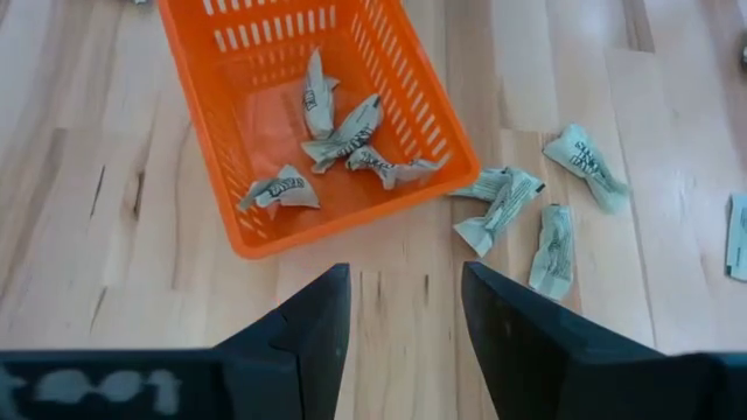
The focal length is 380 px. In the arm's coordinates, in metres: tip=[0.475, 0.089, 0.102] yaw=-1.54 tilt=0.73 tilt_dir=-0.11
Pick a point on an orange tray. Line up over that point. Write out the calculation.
Orange tray: pixel (245, 41)
Spot straight below the gripper: (373, 318)
Gap right in the image ~ -0.081 m
Gap up in the image ~ 0.160 m
Image right, in the arm's axes = (cos(yaw), sin(yaw)) = (cos(-1.54), sin(-1.54)) = (0.031, -1.000)
Image up, in the arm's axes = (-sin(yaw), cos(yaw)) = (1.000, 0.031)
Move = gap right * image right + gap up * image up = -0.081 * (0.031, -1.000) + 0.160 * (1.000, 0.031) = (0.157, 0.086) m
New position = tip + move = (0.475, 0.089) + (0.157, 0.086) = (0.632, 0.175) m
Length of the move = sqrt(0.157**2 + 0.086**2) = 0.179 m
Lined up before moving (within 0.02 m)? 0.179 >= 0.02, so no
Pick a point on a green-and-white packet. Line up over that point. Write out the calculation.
Green-and-white packet: pixel (572, 151)
Spot straight below the gripper: (373, 318)
Gap right in the image ~ 0.127 m
Gap up in the image ~ 0.104 m
Image right, in the arm's axes = (cos(yaw), sin(yaw)) = (cos(-1.54), sin(-1.54)) = (0.031, -1.000)
Image up, in the arm's axes = (-sin(yaw), cos(yaw)) = (1.000, 0.031)
Move = gap right * image right + gap up * image up = 0.127 * (0.031, -1.000) + 0.104 * (1.000, 0.031) = (0.108, -0.124) m
New position = tip + move = (0.475, 0.089) + (0.108, -0.124) = (0.583, -0.035) m
Length of the move = sqrt(0.108**2 + (-0.124)**2) = 0.164 m
Lined up before moving (within 0.02 m)? 0.164 >= 0.02, so no
